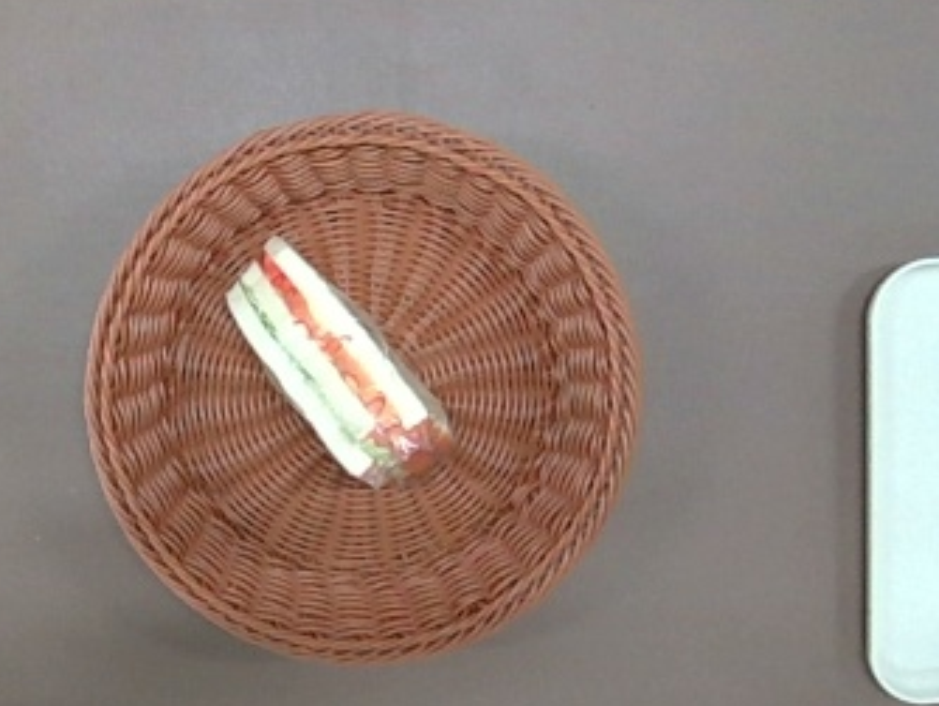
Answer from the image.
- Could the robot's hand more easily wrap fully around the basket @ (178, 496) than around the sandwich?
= no
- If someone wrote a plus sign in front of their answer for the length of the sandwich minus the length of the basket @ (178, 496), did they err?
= yes
